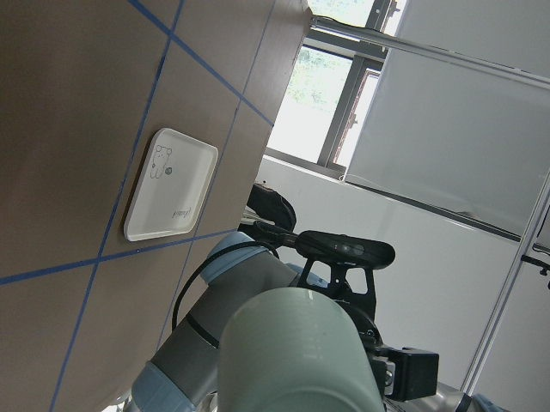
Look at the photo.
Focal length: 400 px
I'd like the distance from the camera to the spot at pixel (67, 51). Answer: Depth: 47.1 cm.
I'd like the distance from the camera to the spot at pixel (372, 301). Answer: Depth: 37.6 cm.
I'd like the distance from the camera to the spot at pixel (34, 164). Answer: Depth: 48.5 cm.
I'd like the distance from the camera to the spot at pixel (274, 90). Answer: Depth: 127.3 cm.
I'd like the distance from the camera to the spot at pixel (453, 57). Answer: Depth: 132.1 cm.
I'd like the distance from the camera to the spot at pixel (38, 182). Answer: Depth: 50.1 cm.
